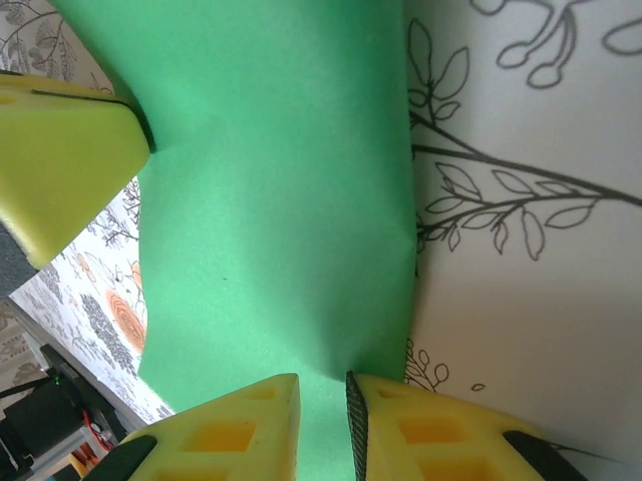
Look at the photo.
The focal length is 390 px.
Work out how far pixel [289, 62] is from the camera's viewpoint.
6.1 centimeters.

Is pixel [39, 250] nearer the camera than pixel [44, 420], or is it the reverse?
Pixel [39, 250].

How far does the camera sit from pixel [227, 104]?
7.5 centimeters.

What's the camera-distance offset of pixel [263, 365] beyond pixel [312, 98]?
5.0 centimeters.

